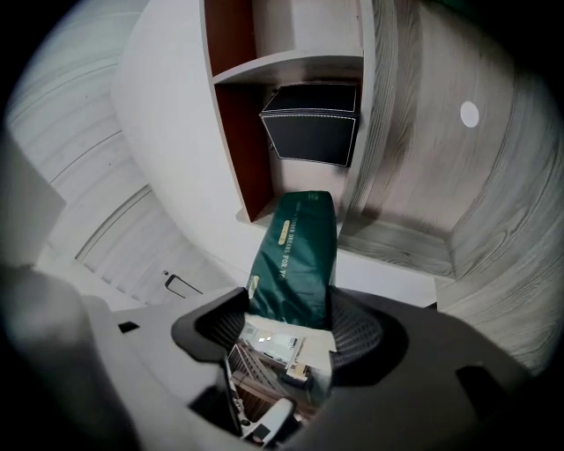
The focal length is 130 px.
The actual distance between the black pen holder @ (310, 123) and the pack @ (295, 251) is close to 14.1 cm.
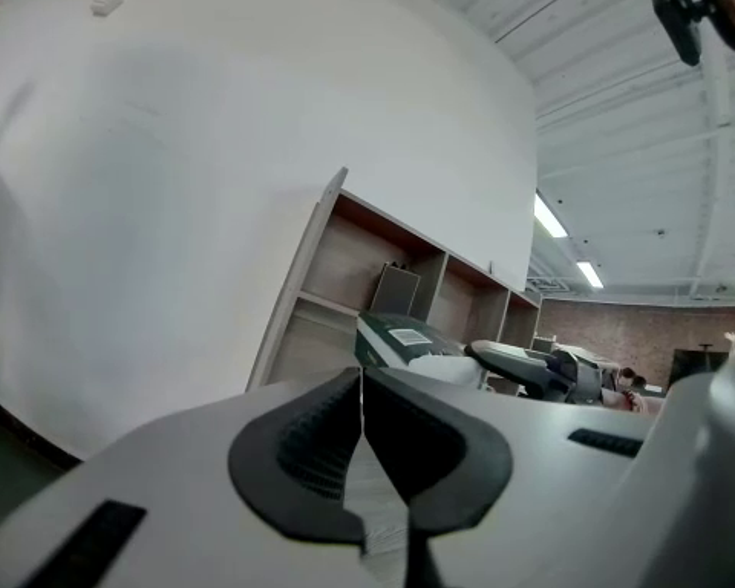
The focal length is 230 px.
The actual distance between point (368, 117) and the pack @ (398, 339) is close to 65.4 cm.
